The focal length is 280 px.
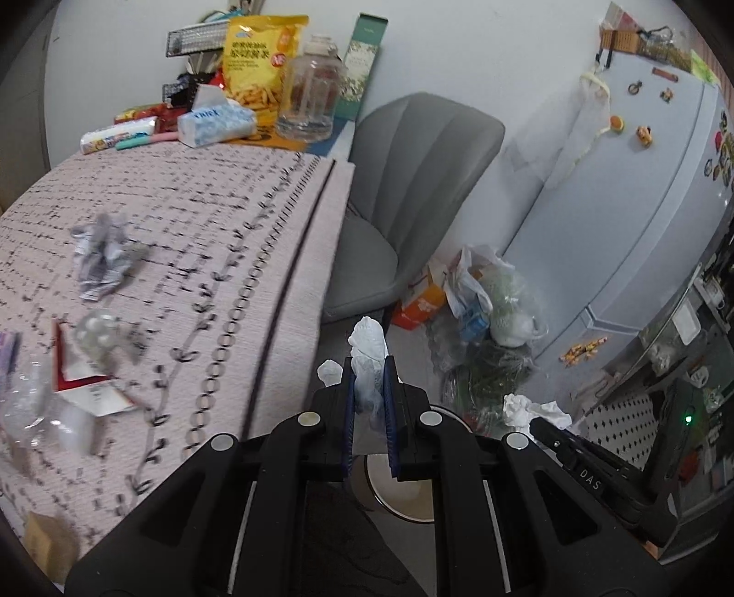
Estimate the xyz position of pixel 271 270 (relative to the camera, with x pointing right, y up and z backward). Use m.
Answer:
(-0.082, 0.021, -0.234)

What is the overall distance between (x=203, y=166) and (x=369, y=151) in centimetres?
58.6

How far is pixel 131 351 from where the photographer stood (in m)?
0.144

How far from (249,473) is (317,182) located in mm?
374

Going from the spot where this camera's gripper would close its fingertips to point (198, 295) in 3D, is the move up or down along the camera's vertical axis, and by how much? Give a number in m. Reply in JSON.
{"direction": "up", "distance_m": 0.034}

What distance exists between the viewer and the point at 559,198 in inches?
30.89

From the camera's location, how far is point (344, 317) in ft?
2.180

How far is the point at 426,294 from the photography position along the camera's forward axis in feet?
3.478

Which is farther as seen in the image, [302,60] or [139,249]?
[302,60]

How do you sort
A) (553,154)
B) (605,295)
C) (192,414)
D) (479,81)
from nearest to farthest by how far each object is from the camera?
(192,414), (605,295), (479,81), (553,154)

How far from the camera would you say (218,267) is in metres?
0.219

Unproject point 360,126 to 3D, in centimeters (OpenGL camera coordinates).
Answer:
(-2.0, 52.9, -78.3)

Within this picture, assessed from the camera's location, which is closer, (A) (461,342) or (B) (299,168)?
(B) (299,168)

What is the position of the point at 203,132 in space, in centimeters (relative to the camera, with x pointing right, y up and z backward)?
(-28.2, 28.0, -37.0)

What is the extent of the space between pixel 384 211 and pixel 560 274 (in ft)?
2.059

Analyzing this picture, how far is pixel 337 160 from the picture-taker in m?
0.453

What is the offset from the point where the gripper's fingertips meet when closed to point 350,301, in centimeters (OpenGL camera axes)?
(-3.6, 2.0, -51.7)

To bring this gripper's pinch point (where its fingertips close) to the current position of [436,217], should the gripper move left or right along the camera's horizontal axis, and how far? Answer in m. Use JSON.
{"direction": "right", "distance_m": 0.156}

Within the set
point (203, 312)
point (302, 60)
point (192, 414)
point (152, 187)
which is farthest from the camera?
point (302, 60)

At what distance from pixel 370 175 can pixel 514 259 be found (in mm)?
670

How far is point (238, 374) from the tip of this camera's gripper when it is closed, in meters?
0.091

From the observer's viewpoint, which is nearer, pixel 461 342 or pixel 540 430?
pixel 540 430

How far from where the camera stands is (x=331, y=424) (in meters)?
0.077

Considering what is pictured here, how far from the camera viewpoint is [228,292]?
20.5cm

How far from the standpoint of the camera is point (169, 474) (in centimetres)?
10.4

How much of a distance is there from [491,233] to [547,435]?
1.045 meters

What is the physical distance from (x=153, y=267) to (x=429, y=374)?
105.3cm
